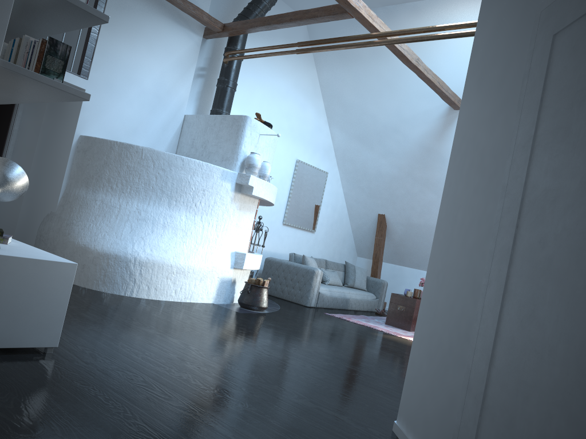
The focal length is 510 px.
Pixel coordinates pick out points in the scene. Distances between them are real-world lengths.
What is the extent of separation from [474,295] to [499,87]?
0.99 metres

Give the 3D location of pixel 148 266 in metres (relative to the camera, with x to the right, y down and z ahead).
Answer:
(-1.50, 0.49, 5.28)

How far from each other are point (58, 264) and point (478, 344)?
2.14 meters

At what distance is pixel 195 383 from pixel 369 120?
7.06 meters

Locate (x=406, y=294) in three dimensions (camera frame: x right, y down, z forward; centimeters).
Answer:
(176, 116, 789)

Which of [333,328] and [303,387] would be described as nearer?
[303,387]

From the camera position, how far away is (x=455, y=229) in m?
2.52

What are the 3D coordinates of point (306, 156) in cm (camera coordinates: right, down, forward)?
(25, -115, 932)

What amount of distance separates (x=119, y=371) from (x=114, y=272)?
8.53ft

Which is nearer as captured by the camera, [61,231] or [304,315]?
[61,231]

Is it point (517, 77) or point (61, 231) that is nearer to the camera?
point (517, 77)

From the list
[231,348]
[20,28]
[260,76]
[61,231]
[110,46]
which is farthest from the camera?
[260,76]

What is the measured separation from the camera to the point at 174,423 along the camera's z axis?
2.18 meters

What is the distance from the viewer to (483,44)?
2687 mm

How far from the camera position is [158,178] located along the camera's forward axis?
566cm

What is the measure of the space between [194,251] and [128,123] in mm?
1916

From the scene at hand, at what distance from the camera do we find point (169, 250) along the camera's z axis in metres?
5.47

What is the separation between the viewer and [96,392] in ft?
7.68

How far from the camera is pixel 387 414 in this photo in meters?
3.00

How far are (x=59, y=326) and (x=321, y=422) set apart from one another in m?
1.51

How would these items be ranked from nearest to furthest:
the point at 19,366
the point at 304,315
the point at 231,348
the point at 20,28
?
the point at 19,366, the point at 20,28, the point at 231,348, the point at 304,315

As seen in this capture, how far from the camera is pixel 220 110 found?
7.04 m

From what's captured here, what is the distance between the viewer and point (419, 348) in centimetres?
264
